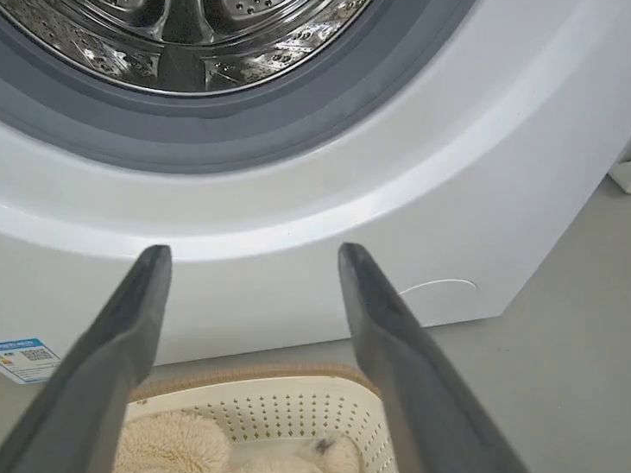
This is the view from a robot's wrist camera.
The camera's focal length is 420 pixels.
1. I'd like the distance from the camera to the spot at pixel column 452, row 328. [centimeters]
About 58.0 cm.
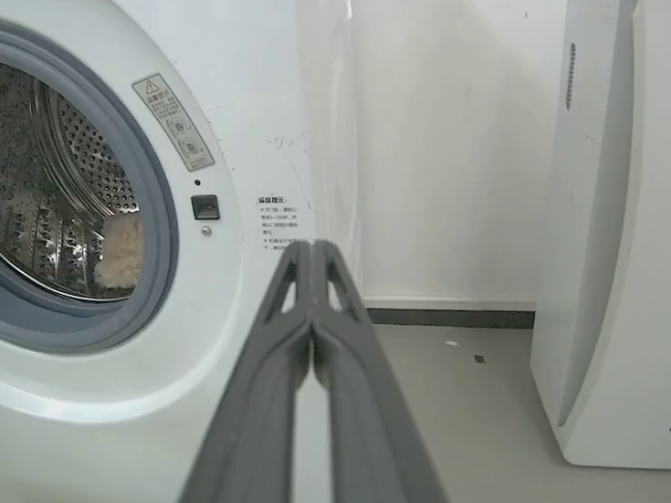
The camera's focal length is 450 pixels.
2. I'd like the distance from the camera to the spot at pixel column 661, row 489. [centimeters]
About 63.7 cm.
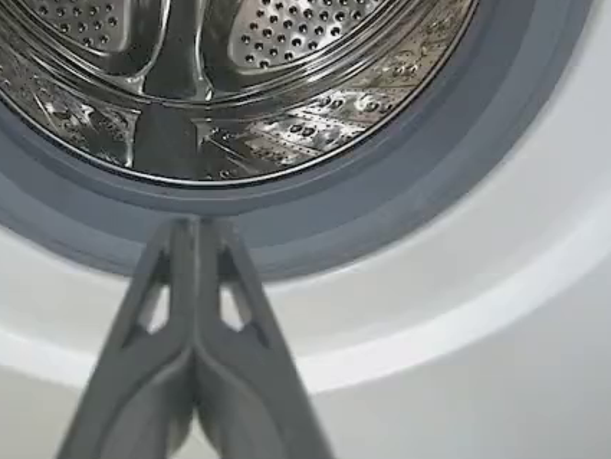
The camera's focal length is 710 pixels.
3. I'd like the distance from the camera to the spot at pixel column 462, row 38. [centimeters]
About 40.3 cm.
